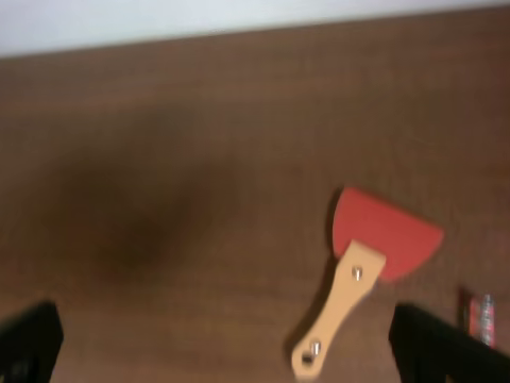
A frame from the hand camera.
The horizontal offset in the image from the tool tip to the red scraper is 0.153 m right.
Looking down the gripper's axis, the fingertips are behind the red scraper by 0.206 m.
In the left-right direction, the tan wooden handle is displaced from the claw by 0.126 m right.
